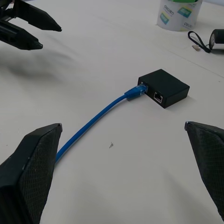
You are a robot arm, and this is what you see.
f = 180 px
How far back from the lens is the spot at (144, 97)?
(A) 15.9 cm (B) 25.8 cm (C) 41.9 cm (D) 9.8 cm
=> (B)
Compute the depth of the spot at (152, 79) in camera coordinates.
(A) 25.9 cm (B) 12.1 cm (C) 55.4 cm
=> (A)
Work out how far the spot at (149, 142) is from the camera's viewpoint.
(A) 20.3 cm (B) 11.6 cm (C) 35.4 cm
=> (A)
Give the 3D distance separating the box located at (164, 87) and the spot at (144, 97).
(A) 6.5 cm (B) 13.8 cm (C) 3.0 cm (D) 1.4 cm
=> (C)
